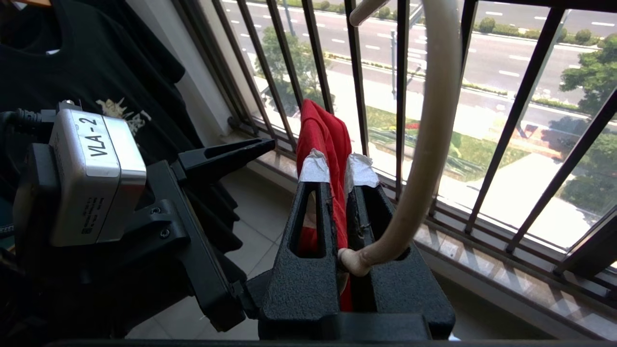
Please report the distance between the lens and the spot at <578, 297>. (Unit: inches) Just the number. 34.5
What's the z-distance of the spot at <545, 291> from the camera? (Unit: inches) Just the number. 36.0
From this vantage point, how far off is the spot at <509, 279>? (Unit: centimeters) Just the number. 96.0
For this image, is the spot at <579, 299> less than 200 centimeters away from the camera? yes
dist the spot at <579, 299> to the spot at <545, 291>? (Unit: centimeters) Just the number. 7.7
